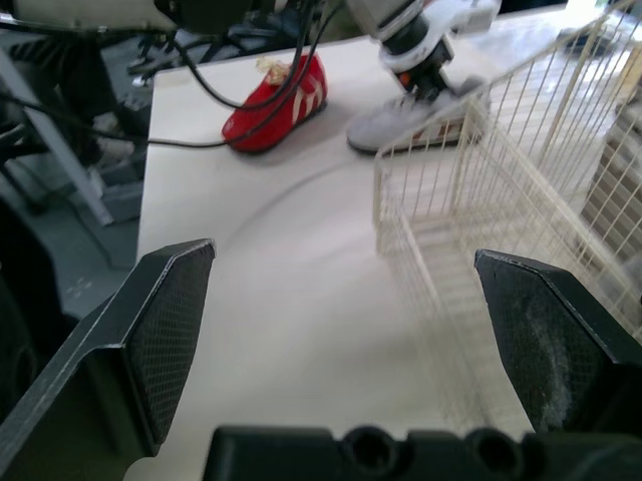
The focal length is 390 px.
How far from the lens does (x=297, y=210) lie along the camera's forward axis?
0.372m

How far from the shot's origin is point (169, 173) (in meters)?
0.435

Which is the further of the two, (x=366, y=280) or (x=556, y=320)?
(x=366, y=280)

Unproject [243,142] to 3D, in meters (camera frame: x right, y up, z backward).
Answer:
(-0.083, 0.106, -0.431)

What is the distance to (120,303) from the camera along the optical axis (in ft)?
0.217

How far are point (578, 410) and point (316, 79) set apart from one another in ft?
1.509

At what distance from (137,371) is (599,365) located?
7.3cm

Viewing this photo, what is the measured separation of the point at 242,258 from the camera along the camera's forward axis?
342mm

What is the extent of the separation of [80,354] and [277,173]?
1.194 feet

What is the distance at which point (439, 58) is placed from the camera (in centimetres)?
38.6

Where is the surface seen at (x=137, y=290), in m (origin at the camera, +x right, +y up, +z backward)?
(-0.032, -0.009, -0.069)

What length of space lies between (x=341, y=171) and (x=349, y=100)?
0.130 m

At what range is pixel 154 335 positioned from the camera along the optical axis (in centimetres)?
6.7

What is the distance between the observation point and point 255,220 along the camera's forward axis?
1.217 feet

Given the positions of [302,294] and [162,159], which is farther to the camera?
[162,159]

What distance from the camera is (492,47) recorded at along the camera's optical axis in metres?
0.555

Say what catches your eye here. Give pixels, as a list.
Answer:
- red shoe (275,99)

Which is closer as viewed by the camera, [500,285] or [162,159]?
[500,285]
